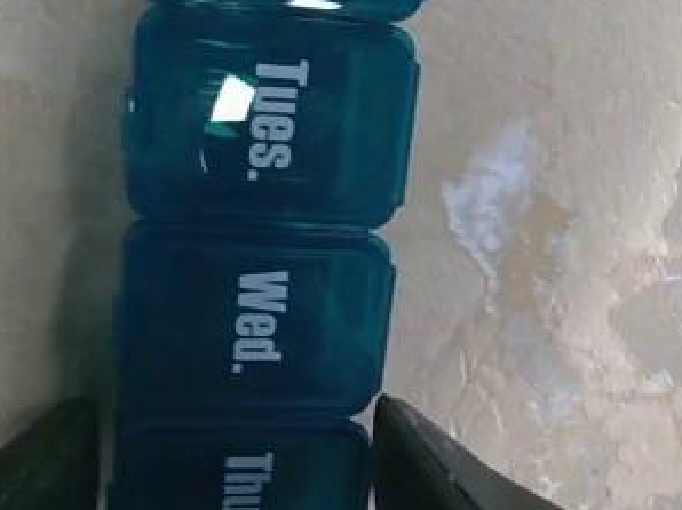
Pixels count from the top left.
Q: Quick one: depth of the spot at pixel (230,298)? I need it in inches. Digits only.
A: 4.9
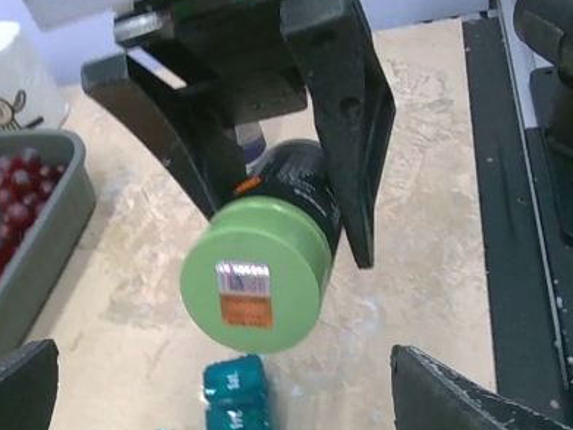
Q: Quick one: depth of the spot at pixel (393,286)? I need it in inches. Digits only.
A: 16.1
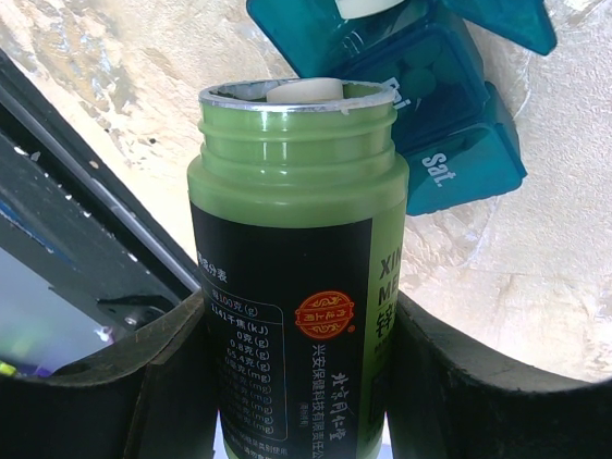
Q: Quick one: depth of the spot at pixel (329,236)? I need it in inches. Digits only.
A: 3.3
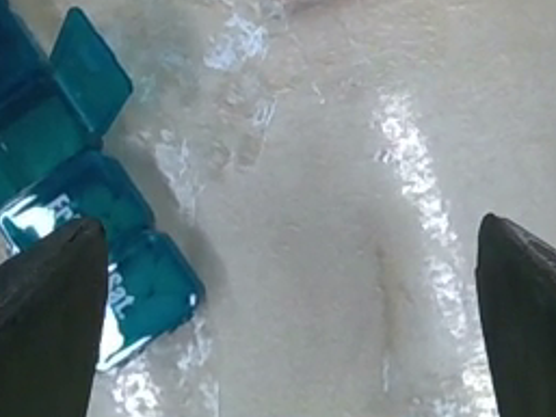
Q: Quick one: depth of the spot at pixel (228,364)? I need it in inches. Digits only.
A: 10.8
